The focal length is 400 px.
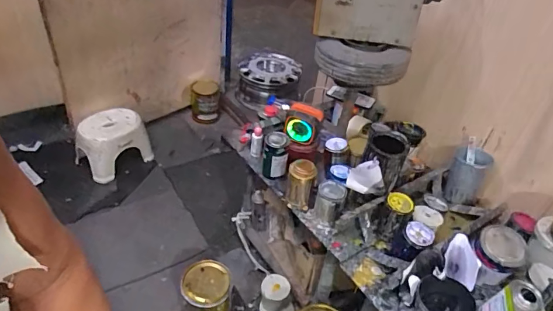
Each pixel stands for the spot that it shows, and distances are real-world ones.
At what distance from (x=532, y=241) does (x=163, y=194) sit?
147.1cm

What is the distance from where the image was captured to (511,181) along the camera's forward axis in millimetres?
1112

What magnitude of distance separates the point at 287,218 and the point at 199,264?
0.33 m

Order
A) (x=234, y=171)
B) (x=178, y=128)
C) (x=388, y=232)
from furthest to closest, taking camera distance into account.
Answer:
(x=178, y=128) → (x=234, y=171) → (x=388, y=232)

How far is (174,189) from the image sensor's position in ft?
6.34

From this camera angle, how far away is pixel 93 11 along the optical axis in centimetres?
171.8

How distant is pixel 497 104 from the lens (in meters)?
1.17

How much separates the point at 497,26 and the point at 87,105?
166.6 centimetres

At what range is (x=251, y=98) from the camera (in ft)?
8.30

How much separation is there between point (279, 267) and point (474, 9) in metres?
1.02

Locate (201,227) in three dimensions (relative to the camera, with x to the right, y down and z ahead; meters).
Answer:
(-0.323, 0.310, 1.739)

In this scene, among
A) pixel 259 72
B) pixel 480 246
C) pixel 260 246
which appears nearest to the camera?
pixel 480 246

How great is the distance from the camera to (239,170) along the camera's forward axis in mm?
2046

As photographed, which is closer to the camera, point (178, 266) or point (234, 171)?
point (178, 266)

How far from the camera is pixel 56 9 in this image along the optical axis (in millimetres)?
1595

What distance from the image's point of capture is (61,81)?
1785 mm

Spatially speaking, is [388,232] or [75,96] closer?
[388,232]

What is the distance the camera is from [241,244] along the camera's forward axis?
1.63 metres

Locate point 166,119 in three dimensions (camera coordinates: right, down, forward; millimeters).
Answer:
(-628, -206, 2300)

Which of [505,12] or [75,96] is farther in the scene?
[75,96]

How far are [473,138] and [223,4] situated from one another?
1.70 metres

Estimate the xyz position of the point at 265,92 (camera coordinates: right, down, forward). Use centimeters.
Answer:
(-6.8, -40.0, 253.3)

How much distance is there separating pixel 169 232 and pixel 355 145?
3.049ft
